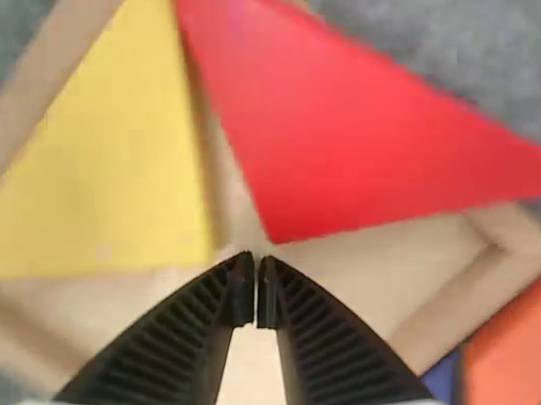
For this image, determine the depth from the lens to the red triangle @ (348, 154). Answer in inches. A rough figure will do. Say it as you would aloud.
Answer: four inches
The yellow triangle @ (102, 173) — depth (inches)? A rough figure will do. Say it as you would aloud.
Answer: four inches
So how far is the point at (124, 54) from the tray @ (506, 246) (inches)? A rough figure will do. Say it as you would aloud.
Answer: four inches
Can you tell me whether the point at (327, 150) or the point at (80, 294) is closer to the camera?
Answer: the point at (327, 150)
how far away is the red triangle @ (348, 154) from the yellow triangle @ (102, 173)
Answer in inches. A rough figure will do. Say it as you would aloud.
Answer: two inches
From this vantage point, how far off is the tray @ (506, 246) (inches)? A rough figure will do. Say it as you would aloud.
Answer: four inches
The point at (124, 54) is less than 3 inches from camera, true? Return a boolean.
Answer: false
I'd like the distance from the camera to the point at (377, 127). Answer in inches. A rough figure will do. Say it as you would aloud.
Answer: four inches
